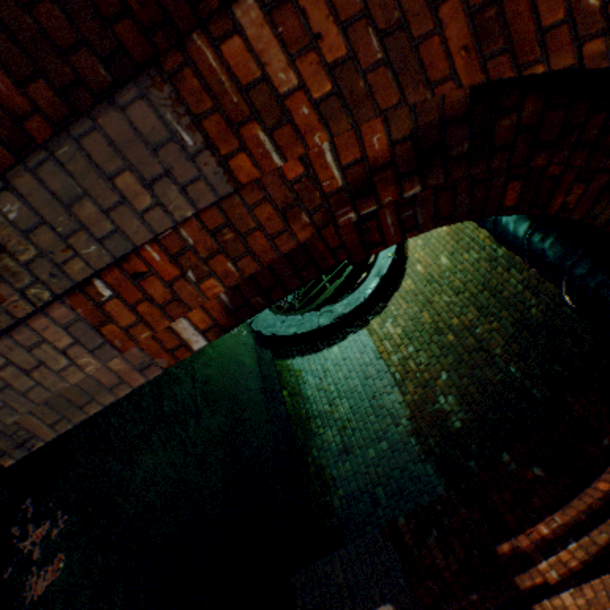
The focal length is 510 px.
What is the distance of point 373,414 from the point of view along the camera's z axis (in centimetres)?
678

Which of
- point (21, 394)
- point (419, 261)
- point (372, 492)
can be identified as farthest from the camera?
point (419, 261)

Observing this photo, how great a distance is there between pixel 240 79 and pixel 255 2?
22cm

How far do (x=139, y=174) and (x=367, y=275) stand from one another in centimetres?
693

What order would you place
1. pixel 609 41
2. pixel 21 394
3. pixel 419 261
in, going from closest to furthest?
1. pixel 609 41
2. pixel 21 394
3. pixel 419 261

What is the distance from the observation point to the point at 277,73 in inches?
66.4

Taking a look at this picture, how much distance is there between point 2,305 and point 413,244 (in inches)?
286

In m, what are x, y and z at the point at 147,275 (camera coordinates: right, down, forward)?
(-0.65, -0.12, 2.11)

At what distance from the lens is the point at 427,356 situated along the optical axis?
6.94 meters

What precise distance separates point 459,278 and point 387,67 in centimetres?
584

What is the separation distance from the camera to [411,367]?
6.98m

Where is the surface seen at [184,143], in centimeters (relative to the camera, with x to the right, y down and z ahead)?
(-41, -55, 177)

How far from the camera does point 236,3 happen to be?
156cm

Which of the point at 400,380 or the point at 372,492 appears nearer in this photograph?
the point at 372,492

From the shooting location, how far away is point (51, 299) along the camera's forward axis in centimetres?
199

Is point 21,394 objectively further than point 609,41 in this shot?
Yes

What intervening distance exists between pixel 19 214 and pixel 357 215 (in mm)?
1266

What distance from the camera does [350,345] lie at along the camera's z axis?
802 centimetres

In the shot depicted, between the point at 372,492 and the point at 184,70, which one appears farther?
the point at 372,492

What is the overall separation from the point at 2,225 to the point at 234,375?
626 cm

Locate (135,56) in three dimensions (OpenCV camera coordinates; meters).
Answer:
(-0.58, -0.86, 1.79)

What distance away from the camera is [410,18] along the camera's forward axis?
1623 millimetres

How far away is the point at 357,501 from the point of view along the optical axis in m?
5.97
